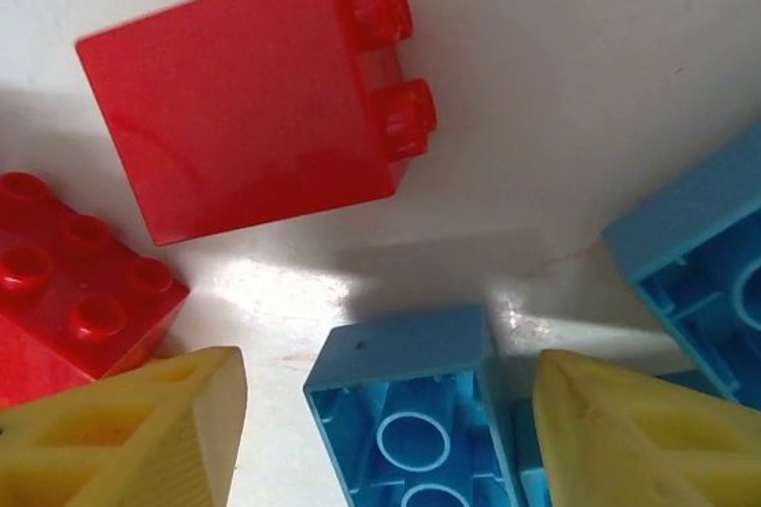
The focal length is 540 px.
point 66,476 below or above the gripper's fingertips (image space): Below.
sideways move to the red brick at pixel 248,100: Left 0.7 inches.
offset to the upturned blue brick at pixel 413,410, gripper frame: Right 0.2 inches; down 0.2 inches; back 0.1 inches.
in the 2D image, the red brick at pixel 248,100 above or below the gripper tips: Above.
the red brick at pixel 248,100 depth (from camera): 2.8 inches.
